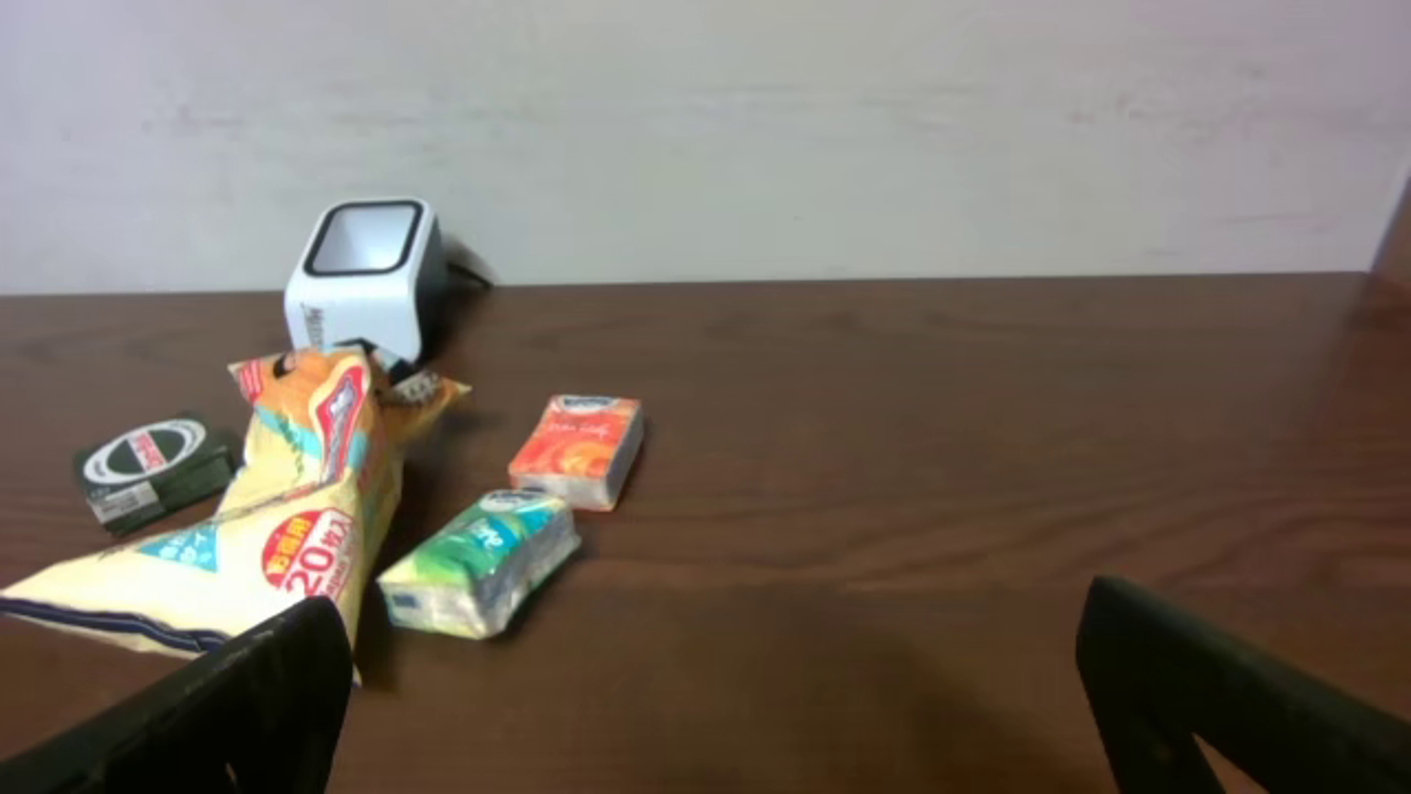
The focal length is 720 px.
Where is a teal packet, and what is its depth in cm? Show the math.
Position in the image: (457, 585)
Endpoints: (408, 627), (567, 505)
Apparent span = √((567 - 408)² + (627 - 505)²) = 200 px
True span ≈ 8.2 cm
Distance from the camera = focal length × true span / apparent span = 720 × 8.2 / 200 = 29.5 cm
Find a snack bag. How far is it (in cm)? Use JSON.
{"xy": [173, 592], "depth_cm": 25.9}
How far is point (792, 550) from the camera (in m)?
0.341
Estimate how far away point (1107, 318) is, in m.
0.543
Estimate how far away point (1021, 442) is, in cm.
41.3
